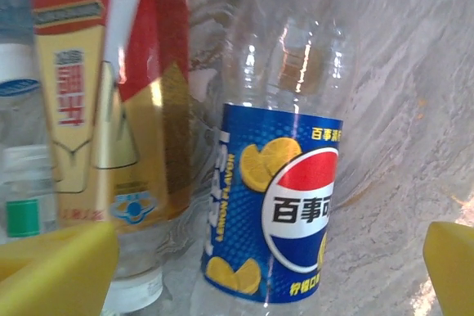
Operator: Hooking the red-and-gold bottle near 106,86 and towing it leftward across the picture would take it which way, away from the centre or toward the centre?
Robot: away from the centre
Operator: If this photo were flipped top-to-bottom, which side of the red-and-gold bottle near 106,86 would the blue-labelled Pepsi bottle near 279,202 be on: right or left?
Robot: right
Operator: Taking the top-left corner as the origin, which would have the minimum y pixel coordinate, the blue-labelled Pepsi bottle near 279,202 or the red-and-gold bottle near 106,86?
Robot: the red-and-gold bottle
